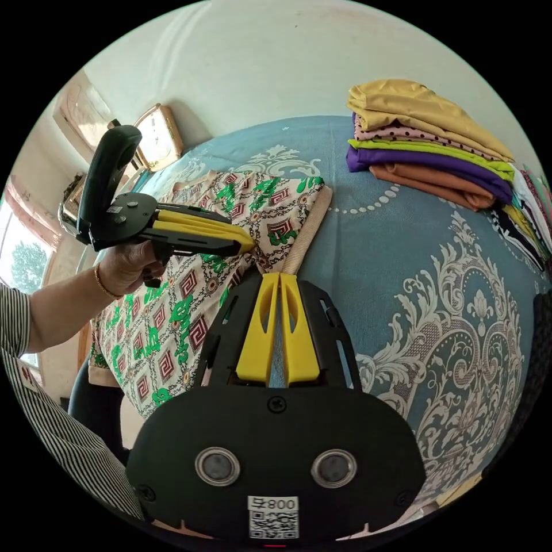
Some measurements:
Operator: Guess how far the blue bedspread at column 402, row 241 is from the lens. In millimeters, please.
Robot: 171 mm
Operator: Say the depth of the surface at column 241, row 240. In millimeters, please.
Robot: 186 mm
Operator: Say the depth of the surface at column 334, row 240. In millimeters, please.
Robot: 200 mm
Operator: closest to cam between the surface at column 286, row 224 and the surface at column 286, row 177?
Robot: the surface at column 286, row 224
